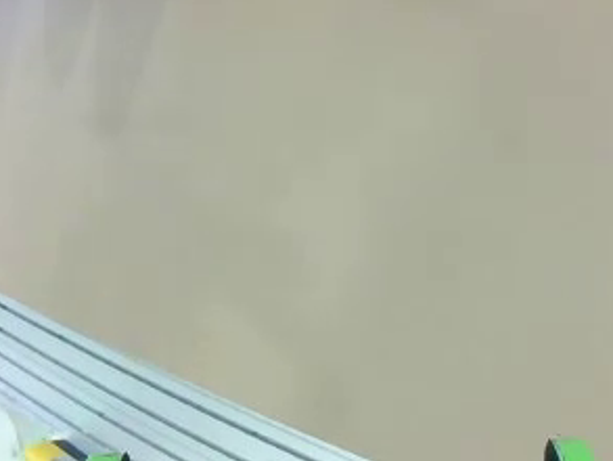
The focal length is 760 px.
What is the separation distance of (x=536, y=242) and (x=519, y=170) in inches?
1.64

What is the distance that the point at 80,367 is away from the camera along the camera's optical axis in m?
0.829

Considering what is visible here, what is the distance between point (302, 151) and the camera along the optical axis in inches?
19.91

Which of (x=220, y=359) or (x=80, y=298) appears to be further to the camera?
(x=80, y=298)

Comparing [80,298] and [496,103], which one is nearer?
[496,103]

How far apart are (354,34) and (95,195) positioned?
0.265m

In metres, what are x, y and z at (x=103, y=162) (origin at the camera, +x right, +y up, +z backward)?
(-0.169, 0.057, -0.619)

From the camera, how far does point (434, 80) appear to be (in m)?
0.455

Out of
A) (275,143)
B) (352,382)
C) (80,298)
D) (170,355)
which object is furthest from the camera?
(80,298)

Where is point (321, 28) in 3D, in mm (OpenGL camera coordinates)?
(10, 137, -504)

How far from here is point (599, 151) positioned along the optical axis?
39.5 centimetres

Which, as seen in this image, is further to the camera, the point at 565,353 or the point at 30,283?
the point at 30,283

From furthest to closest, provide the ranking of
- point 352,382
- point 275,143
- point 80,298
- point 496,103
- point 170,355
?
point 80,298, point 170,355, point 275,143, point 352,382, point 496,103

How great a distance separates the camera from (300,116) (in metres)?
0.509

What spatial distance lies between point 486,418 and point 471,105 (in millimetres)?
183

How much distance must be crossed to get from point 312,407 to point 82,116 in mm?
328

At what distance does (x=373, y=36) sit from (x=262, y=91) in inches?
3.64

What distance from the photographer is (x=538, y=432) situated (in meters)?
0.404

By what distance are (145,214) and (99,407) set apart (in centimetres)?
32.2

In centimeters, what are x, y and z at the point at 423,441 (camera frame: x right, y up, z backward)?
(7.0, -12.7, -44.3)

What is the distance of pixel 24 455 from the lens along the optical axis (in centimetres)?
86.8

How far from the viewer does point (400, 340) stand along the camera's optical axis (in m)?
0.456

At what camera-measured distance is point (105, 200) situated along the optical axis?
0.614 metres
